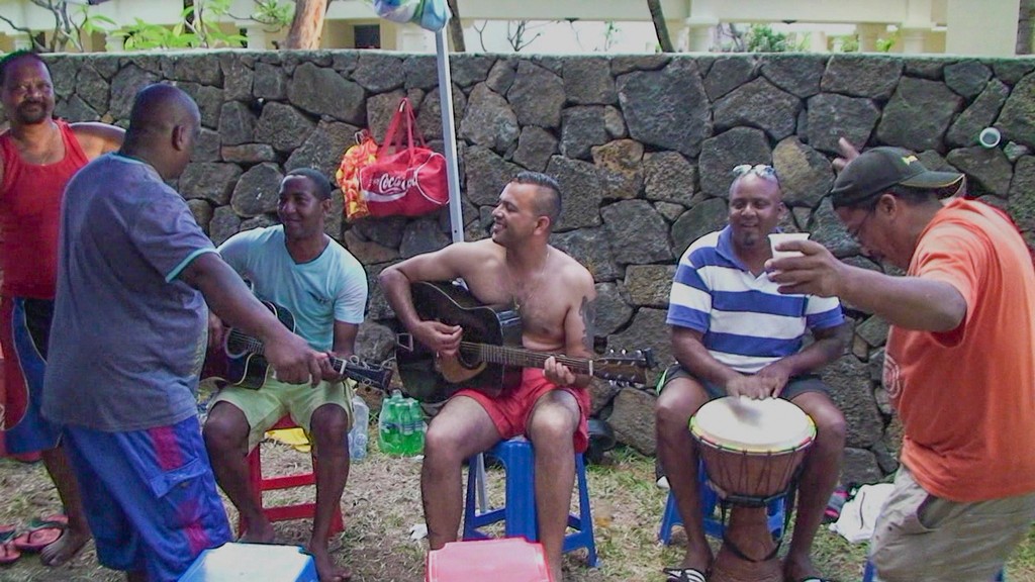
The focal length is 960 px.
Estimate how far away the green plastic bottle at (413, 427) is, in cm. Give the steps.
Endpoints: (414, 399), (412, 456)
True span ≈ 31.1 cm
Apparent span = √((414 − 412)² + (456 − 399)²) = 57 px
Depth = focal length × true span ÷ apparent span = 960 × 31.1 ÷ 57 = 523.8 cm
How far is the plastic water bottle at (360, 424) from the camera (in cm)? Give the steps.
Endpoints: (360, 396), (358, 462)
True span ≈ 35.8 cm
Apparent span = √((360 − 358)² + (462 − 396)²) = 66 px
Depth = focal length × true span ÷ apparent span = 960 × 35.8 ÷ 66 = 520.7 cm
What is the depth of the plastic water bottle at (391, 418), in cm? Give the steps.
Endpoints: (393, 391), (392, 455)
True span ≈ 35.1 cm
Apparent span = √((393 − 392)² + (455 − 391)²) = 64 px
Depth = focal length × true span ÷ apparent span = 960 × 35.1 ÷ 64 = 526.5 cm
